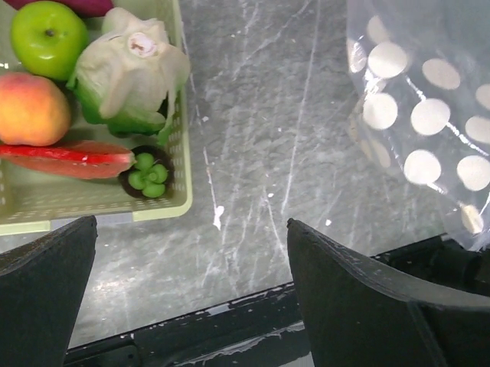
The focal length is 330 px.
Prompt: How far away from the fingertips is the green apple?
Response: ~287 millimeters

Prompt: you're the gripper. is the yellow-green basket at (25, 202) less than 200 millimeters from your fingertips?
Response: no

